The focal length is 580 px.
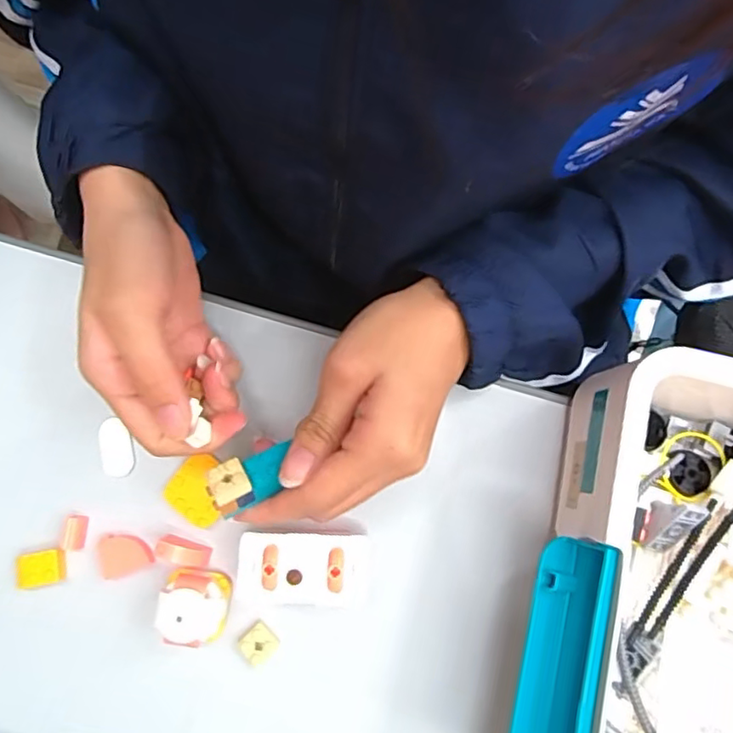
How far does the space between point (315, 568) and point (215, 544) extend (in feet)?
0.195

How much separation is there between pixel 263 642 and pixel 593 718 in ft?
0.501

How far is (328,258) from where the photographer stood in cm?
31.7

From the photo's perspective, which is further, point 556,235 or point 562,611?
point 556,235

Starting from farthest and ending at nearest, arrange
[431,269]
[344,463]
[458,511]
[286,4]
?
[458,511] > [431,269] > [344,463] > [286,4]

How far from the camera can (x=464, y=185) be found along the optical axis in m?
0.235

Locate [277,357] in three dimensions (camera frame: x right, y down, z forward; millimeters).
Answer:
(-51, -6, 327)

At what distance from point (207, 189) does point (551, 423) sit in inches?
9.42

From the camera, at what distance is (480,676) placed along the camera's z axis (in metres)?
0.300

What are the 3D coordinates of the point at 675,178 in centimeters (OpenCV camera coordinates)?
(16.6, -10.2, 30.9)

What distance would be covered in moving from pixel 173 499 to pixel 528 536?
0.187m

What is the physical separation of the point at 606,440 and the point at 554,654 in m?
0.093

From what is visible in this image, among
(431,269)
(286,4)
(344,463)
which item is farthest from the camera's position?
(431,269)

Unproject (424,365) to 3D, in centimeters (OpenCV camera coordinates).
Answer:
(2.6, -0.1, 26.0)

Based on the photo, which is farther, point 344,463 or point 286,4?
point 344,463

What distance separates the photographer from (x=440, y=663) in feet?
0.996

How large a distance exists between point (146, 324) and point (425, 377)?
12.2 centimetres

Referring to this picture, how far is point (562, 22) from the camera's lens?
180 millimetres

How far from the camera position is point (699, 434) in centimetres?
30.2

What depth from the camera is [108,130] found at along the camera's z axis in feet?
0.914

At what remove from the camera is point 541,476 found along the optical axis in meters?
0.315

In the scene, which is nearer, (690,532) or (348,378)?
(348,378)

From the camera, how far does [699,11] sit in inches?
6.96
